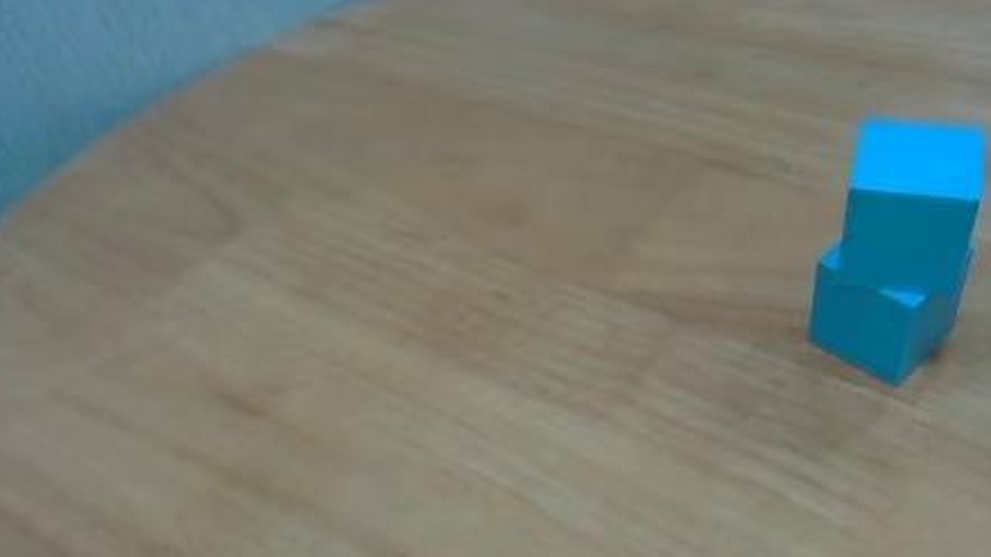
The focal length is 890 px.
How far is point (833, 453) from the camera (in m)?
0.232
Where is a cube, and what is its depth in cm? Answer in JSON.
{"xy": [917, 177], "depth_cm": 20.8}
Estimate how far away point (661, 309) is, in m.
0.275
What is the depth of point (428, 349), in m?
0.274
